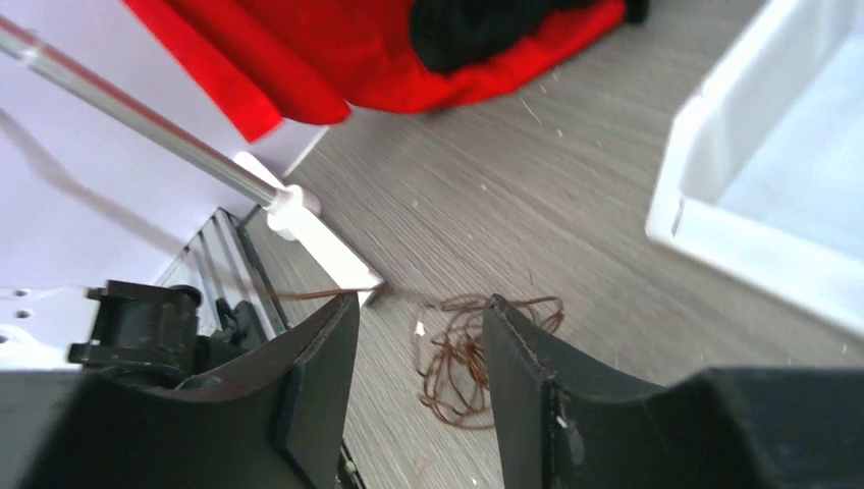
Assuming grippers parked at each side edge of the image and the closer one picks things up, will the left gripper pick up the red garment seen at 295,58?
yes
Between the red garment seen at 295,58 and the image centre, which has the smaller pixel x-coordinate, the centre or the object?
the object
